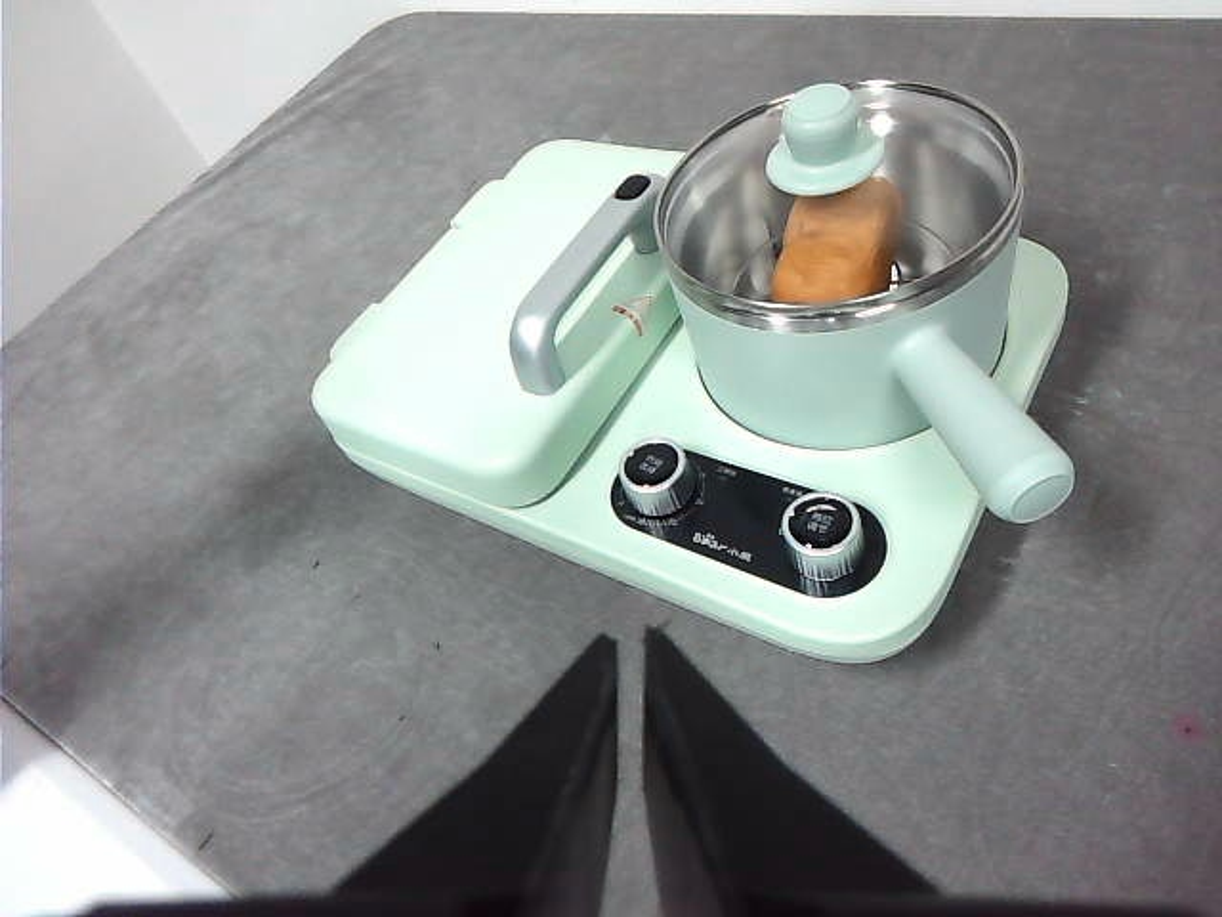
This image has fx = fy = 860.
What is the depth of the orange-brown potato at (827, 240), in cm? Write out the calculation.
True size ~ 5.0 cm
Edges: (783, 240), (896, 240)
Size in the image = 896 - 783 = 113 px
Distance = focal length * true size / size in the image = 860 * 5.0 / 113 = 38.1 cm
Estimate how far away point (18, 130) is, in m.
1.252
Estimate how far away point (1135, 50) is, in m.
0.615
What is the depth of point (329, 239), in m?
0.751
